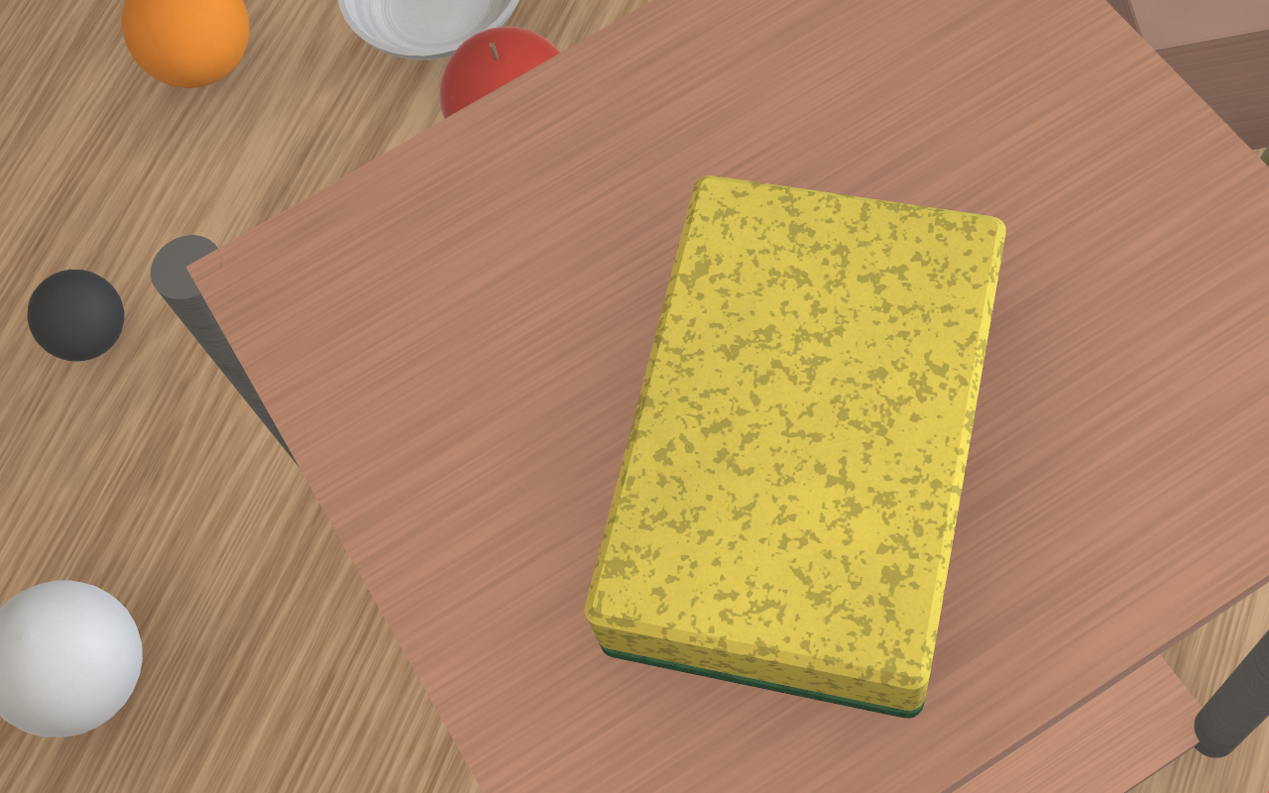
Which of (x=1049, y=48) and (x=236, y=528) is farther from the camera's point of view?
(x=236, y=528)

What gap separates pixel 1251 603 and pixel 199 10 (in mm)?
549

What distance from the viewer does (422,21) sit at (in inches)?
32.58

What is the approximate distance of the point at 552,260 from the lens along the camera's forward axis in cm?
40.2

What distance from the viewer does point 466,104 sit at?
0.746 metres

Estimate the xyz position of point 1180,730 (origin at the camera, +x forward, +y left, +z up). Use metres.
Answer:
(0.634, -0.213, -0.130)

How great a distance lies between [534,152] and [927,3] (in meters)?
0.109

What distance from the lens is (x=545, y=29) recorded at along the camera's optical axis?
822 millimetres

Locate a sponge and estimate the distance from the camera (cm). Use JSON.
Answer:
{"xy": [800, 445], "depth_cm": 34.5}

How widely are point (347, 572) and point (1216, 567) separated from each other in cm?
44.1

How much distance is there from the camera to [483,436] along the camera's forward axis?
1.262ft

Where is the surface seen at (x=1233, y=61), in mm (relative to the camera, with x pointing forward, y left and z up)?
(680, -250, 140)

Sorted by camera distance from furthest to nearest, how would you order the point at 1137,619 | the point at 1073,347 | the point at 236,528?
the point at 236,528
the point at 1073,347
the point at 1137,619

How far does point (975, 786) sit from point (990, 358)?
30.6cm

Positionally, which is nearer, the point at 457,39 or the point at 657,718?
the point at 657,718

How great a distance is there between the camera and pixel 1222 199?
1.274ft

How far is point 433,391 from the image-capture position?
0.391m

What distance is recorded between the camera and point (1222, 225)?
1.265ft
